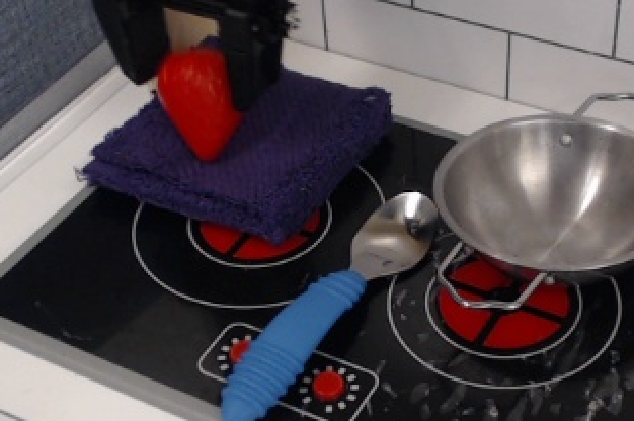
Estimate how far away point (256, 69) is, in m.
0.496
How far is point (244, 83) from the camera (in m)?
0.501
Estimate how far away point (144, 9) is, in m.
0.526
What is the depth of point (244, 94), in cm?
50.5
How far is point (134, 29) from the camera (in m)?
0.521
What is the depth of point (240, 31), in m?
0.481
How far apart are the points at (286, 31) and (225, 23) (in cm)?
2.4
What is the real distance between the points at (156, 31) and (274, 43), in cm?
6.1
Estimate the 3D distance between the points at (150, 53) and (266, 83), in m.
0.057
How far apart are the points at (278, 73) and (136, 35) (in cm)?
6.3
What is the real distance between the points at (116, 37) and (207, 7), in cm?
4.9
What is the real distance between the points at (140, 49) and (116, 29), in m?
0.018
